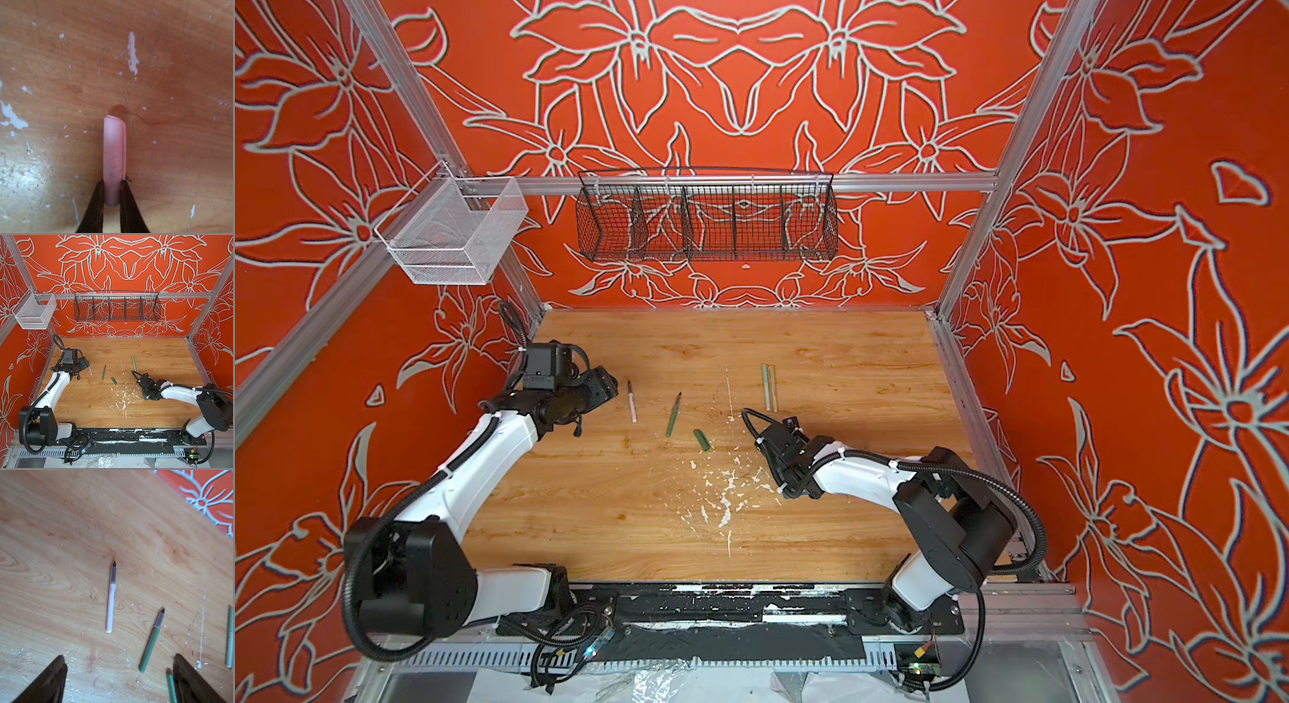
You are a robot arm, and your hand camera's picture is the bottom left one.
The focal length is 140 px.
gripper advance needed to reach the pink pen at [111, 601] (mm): 146
